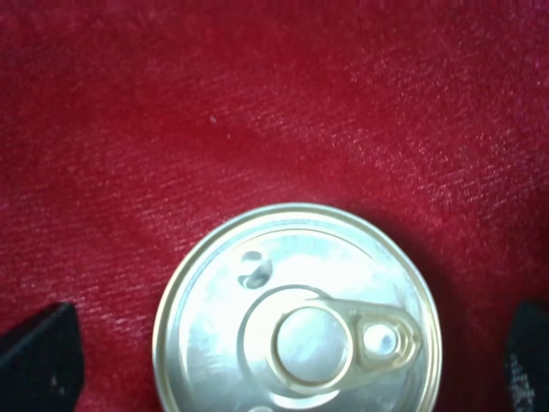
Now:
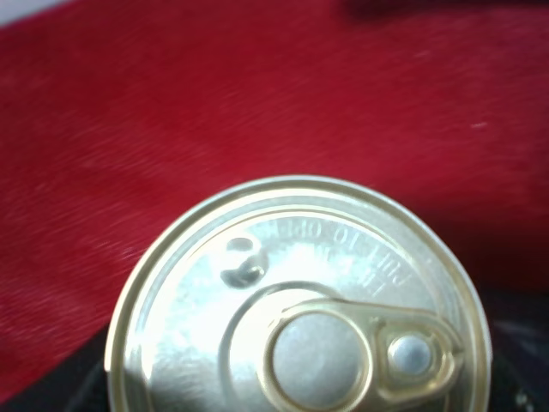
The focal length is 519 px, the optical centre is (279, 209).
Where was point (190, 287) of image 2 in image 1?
moved
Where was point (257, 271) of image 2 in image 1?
moved
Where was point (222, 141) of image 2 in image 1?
[380, 105]
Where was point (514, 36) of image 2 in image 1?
out of view
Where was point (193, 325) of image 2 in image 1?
moved
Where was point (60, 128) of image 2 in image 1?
[180, 73]
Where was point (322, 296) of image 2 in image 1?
moved
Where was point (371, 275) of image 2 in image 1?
moved
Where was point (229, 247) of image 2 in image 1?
moved
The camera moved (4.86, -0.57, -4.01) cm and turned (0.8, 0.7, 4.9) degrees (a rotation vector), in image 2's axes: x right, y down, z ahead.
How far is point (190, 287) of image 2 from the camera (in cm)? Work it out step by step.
Same point in image 1: it moved, so can't triangulate
Estimated depth: about 9.5 cm
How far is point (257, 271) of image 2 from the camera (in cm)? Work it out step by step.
Same point in image 1: it moved, so can't triangulate
Estimated depth: about 9.6 cm
